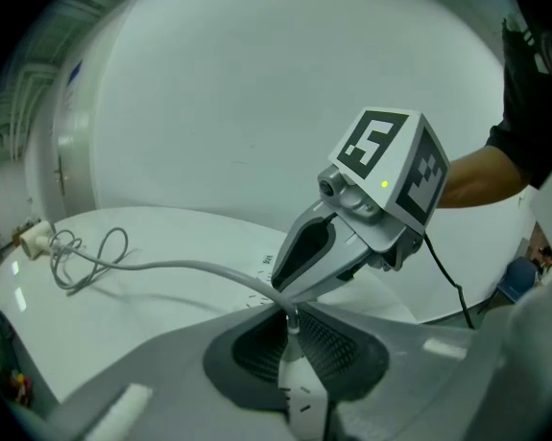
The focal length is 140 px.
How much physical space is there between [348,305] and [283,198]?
1.095 ft

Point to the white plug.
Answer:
(301, 398)

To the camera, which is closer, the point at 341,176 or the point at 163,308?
the point at 341,176

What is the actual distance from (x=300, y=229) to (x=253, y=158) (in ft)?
1.05

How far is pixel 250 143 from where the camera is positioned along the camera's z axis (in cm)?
38.9

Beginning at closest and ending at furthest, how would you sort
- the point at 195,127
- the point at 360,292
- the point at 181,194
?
the point at 360,292, the point at 195,127, the point at 181,194

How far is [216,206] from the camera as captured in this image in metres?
0.46

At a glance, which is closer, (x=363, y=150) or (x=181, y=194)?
(x=363, y=150)

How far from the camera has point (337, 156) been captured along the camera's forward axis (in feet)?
0.38

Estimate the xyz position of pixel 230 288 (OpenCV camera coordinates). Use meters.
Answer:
(-0.066, 0.096, 0.192)

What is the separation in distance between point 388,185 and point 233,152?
0.42 meters

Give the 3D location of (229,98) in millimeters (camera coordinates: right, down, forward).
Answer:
(-137, -352, 345)

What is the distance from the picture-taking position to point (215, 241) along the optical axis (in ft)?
1.00

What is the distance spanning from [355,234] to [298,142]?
0.36m

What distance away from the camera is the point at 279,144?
1.257 ft

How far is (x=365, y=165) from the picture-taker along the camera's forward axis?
84mm

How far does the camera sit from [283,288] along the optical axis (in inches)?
5.25

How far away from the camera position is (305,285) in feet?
0.38
